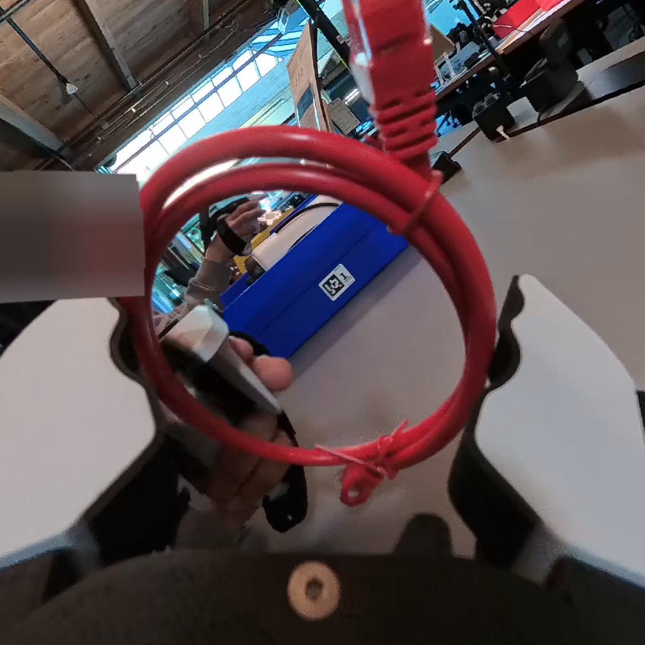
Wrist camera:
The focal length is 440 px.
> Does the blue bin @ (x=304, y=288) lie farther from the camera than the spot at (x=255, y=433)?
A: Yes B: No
A
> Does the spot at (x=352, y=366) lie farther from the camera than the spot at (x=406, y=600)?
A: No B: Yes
B
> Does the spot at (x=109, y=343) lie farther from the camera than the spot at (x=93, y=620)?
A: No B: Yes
B
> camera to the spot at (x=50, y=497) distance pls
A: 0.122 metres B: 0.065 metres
B
